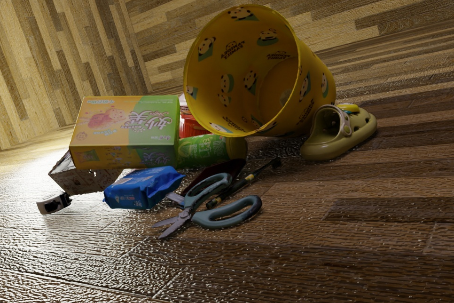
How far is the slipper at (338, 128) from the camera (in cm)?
77.9
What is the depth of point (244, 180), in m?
0.72
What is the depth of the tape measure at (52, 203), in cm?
95.1
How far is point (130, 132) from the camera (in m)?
0.86
